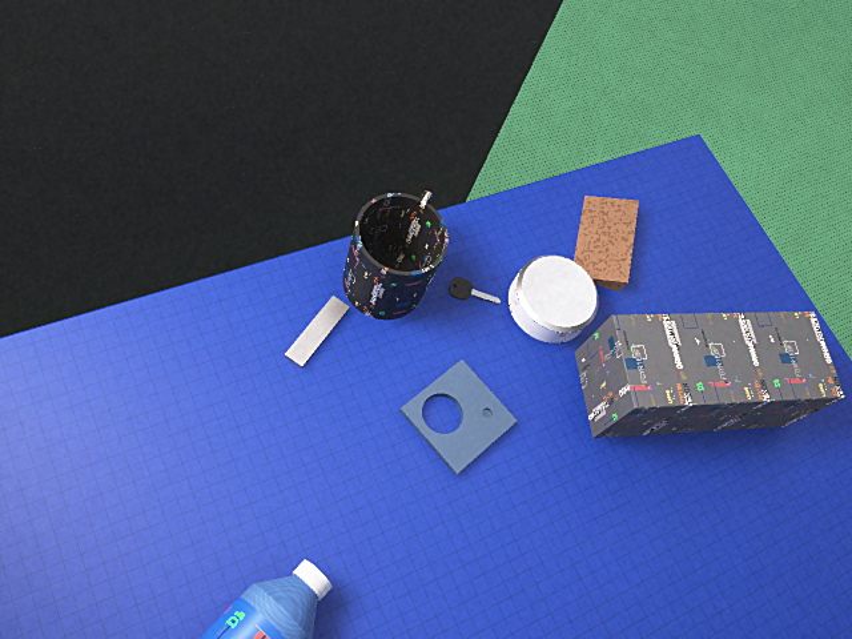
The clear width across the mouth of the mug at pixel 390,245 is 76 millimetres.
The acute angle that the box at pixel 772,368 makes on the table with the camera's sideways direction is 7°.
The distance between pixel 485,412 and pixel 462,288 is 129 millimetres.
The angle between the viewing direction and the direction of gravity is 28°.
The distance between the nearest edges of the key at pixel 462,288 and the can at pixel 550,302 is 8 millimetres.
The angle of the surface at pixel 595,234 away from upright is 68°.
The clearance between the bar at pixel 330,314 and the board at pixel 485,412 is 93 millimetres.
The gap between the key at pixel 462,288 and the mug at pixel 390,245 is 26 millimetres.
